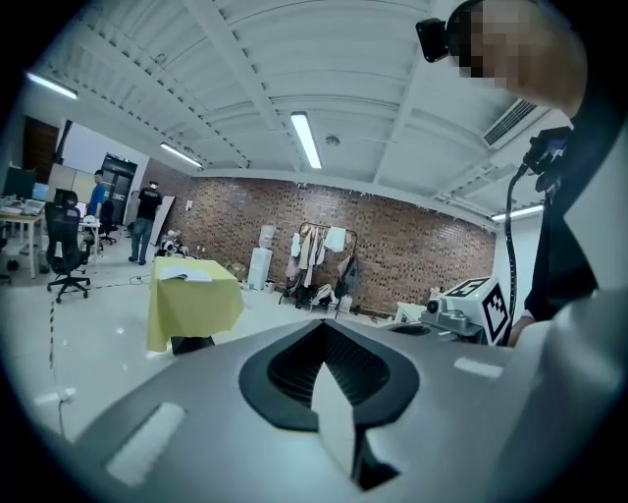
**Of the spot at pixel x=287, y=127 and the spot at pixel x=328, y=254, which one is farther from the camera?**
spot at pixel x=328, y=254

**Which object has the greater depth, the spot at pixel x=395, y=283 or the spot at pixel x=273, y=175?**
spot at pixel x=273, y=175

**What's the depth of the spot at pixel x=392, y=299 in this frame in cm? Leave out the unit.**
276

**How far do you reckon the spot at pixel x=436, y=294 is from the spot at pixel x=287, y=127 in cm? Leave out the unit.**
416

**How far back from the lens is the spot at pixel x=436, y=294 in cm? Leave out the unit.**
251

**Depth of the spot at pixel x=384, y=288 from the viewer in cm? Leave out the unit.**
279

